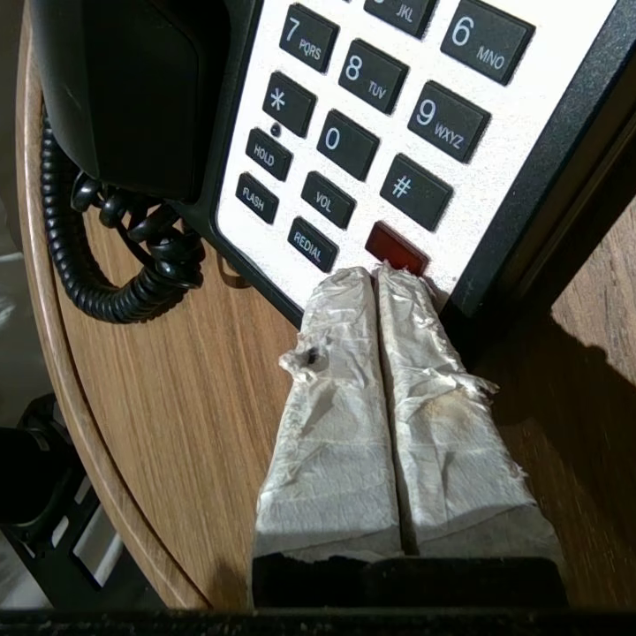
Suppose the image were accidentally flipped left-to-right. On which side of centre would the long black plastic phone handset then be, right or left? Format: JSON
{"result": "right"}

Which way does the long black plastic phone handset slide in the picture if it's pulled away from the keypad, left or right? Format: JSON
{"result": "left"}

